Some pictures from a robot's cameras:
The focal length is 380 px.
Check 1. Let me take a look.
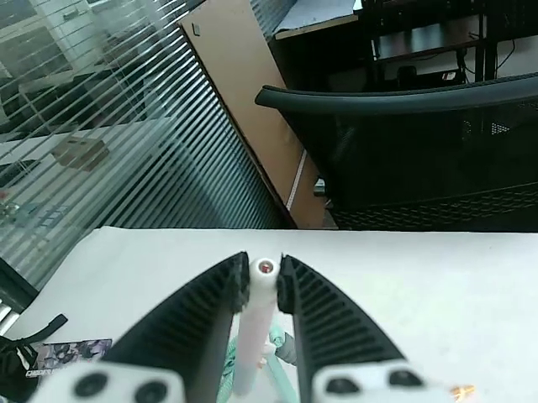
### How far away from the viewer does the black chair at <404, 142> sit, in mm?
578 mm.

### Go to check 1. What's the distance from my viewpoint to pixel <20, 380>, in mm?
478 mm.

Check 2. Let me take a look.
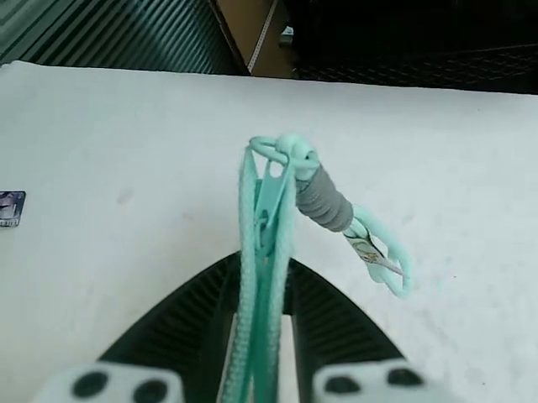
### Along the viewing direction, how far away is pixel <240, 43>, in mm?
1089 mm.

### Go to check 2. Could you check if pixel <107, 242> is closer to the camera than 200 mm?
No.

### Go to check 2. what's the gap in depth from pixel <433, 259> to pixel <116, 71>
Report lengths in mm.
220 mm.

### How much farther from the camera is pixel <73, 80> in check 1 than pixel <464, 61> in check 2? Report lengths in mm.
202 mm.

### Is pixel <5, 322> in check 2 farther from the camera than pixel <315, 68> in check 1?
No.

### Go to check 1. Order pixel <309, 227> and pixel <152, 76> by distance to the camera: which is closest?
Pixel <152, 76>.

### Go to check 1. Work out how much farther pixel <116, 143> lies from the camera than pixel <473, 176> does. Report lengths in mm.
247 mm.

